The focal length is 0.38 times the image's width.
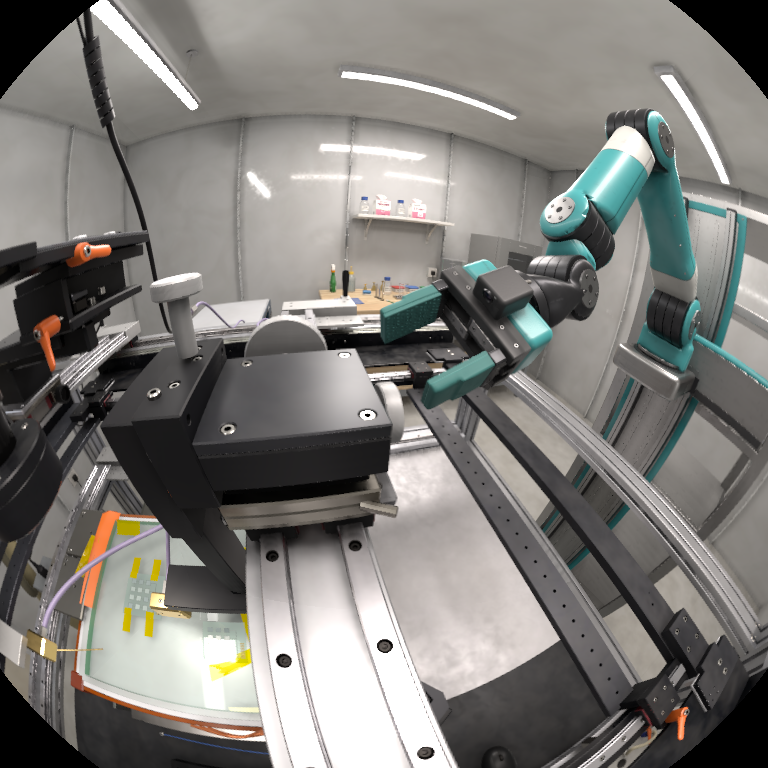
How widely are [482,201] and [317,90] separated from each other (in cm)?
177.3

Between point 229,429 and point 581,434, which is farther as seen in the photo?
point 581,434

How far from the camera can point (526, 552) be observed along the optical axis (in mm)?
239

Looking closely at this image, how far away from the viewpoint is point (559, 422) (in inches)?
20.50

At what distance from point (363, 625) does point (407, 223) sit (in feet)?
8.52

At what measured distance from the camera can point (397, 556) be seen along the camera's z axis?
0.56m

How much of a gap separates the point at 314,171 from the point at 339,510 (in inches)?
96.89

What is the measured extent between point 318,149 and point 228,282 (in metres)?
1.31

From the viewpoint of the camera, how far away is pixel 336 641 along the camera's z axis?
10.1 centimetres

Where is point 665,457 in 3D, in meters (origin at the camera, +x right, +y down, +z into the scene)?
(0.739, 0.193, 0.480)

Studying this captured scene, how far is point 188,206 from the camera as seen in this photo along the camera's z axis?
5.293 ft

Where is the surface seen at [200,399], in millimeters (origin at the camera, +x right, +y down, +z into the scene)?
(-66, 6, 89)

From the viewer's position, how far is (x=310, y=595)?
123mm

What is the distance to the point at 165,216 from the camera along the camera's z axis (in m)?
1.58

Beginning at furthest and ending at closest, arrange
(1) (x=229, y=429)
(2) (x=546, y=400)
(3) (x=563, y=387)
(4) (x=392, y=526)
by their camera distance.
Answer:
(3) (x=563, y=387) → (4) (x=392, y=526) → (2) (x=546, y=400) → (1) (x=229, y=429)

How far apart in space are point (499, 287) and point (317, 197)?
7.586ft

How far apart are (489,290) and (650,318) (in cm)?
50.1

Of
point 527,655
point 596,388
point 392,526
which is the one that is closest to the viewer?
point 527,655

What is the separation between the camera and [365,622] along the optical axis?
103mm

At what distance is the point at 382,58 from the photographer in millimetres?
792

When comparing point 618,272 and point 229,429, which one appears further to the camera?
point 618,272

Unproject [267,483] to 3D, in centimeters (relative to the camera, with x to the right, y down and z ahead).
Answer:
(-4.1, 3.5, 9.2)

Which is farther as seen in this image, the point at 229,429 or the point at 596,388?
the point at 596,388
